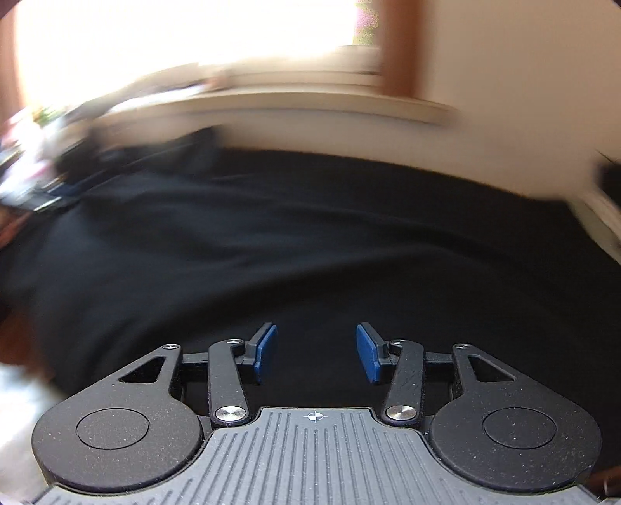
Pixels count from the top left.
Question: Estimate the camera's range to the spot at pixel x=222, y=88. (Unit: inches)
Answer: From the lens, the spot at pixel x=222, y=88 is about 19.9 inches away.

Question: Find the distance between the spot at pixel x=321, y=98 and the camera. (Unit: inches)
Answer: From the viewpoint of this photo, the spot at pixel x=321, y=98 is 16.0 inches away.

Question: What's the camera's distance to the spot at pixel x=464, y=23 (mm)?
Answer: The z-distance from the camera to the spot at pixel x=464, y=23 is 280 millimeters.

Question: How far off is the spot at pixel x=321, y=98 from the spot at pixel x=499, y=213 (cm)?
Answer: Straight-line distance, the spot at pixel x=499, y=213 to the spot at pixel x=321, y=98: 31.3 centimeters.

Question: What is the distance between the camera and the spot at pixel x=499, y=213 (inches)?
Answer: From the viewpoint of this photo, the spot at pixel x=499, y=213 is 13.4 inches away.

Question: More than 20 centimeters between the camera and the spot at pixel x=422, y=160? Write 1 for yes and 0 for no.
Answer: 1

